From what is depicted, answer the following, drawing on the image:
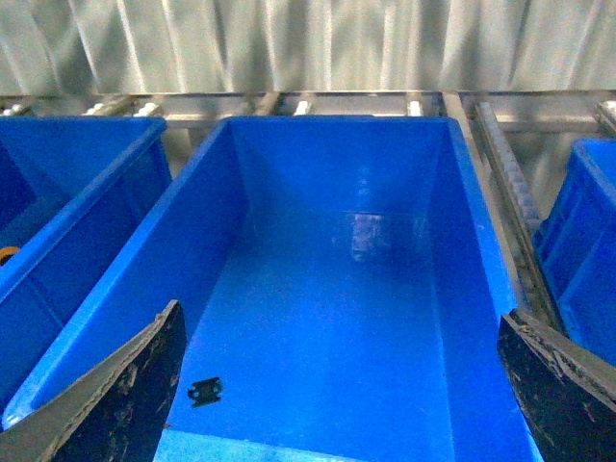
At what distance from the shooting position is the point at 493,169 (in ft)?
2.360

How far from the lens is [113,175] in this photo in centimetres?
50.3

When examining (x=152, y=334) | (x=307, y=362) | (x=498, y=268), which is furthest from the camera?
(x=307, y=362)

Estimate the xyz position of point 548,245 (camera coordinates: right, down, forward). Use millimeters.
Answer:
(338, 14, 536)

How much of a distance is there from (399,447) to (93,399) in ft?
1.251

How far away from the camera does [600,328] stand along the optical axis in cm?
41.1

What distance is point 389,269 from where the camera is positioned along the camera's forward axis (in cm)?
58.3

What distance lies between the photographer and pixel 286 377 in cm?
44.8

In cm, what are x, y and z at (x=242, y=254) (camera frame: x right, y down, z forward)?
(-11.0, 3.1, 63.4)

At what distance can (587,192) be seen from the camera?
446 mm

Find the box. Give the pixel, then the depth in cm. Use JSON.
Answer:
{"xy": [472, 192], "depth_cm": 45.1}

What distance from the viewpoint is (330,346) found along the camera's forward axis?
48.0 cm

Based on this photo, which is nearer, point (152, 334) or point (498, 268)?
point (152, 334)

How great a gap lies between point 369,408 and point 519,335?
36.8 centimetres

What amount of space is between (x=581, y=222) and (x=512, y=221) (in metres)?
0.154

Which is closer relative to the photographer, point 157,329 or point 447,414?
point 157,329

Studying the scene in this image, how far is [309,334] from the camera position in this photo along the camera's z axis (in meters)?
0.496

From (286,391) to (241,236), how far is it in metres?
0.309
